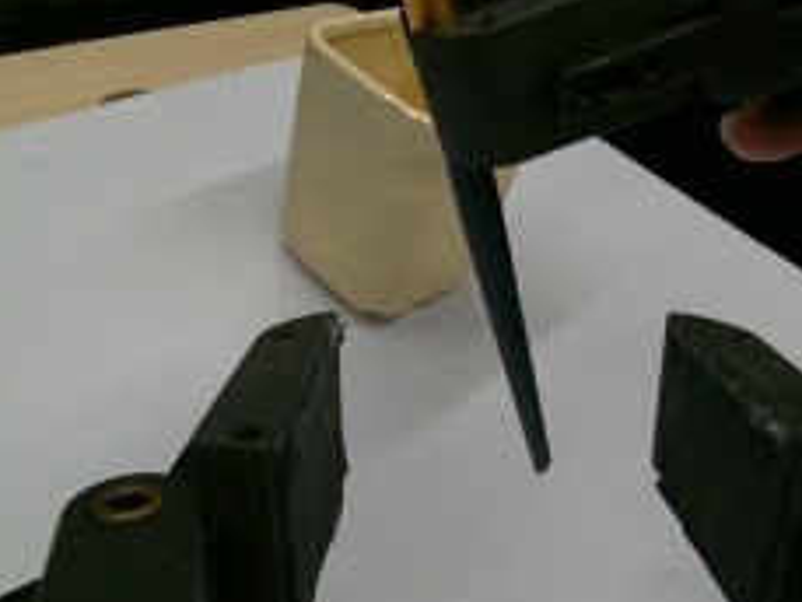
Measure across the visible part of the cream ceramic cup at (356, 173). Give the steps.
Physical size ~ 12.5 cm
Edges: (317, 27), (394, 314)
Size in pixels = sqrt((394 - 317)**2 + (314 - 27)**2) = 297 px
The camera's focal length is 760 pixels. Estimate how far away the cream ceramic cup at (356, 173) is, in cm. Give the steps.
Distance = focal length * physical size / size in pixels = 760 * 12.5 / 297 = 32.0 cm
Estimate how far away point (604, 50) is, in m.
0.108
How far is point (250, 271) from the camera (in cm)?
35.8
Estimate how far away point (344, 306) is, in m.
0.360
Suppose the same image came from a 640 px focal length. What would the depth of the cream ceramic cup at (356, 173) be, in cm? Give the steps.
Distance = focal length * physical size / size in pixels = 640 * 12.5 / 297 = 26.9 cm
